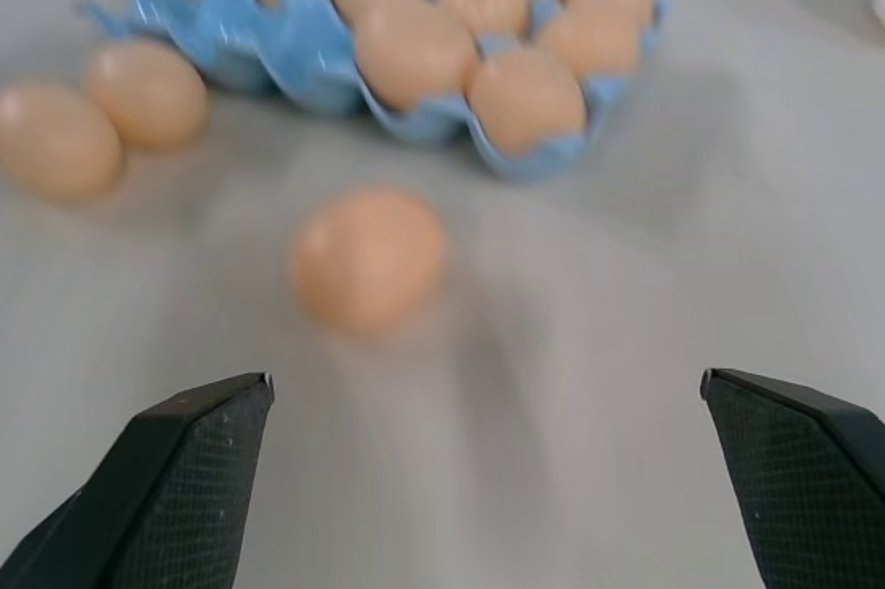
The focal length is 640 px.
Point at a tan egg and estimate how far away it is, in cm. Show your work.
Location: (50, 140)
Opposite edges: (12, 179), (89, 103)
Size in pixels = √((89 − 12)² + (179 − 103)²) = 108 px
Real size ≈ 3.8 cm
Depth = focal length × real size ÷ size in pixels = 640 × 3.8 ÷ 108 = 22.5 cm
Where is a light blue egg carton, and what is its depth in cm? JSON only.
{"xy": [293, 45], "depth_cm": 27.9}
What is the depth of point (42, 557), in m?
0.057
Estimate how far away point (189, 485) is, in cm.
7.1
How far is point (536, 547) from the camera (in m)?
0.153
